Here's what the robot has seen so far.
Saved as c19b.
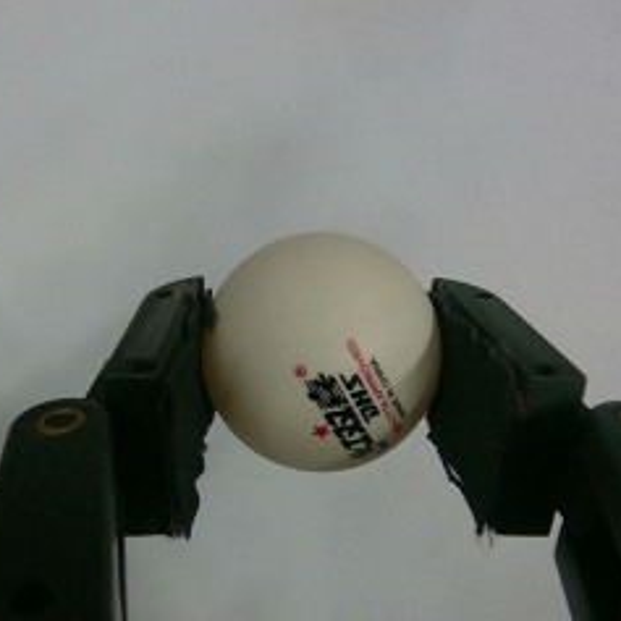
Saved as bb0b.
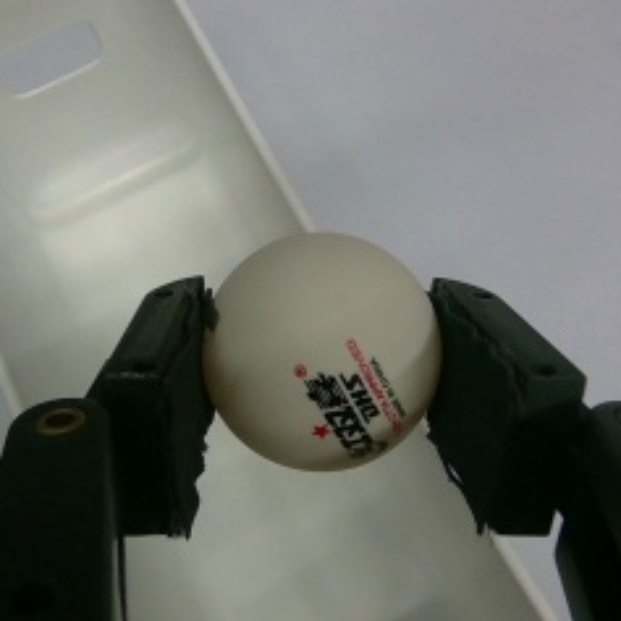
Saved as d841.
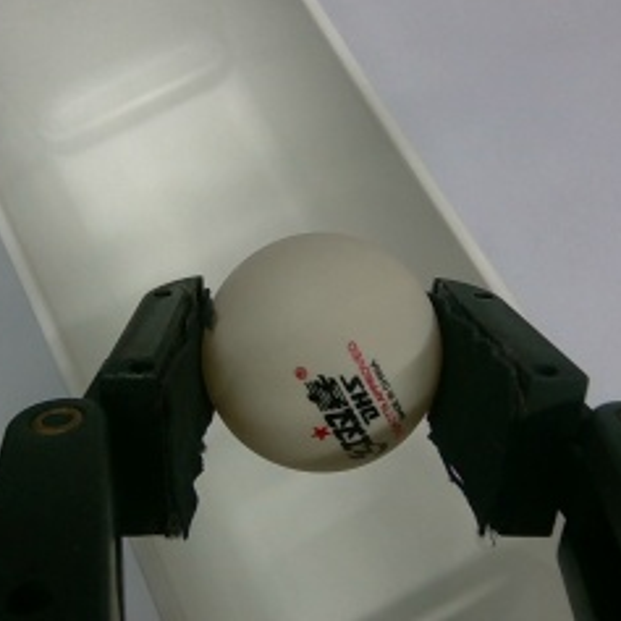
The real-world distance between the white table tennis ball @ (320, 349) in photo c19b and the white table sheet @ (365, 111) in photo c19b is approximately 8 inches.
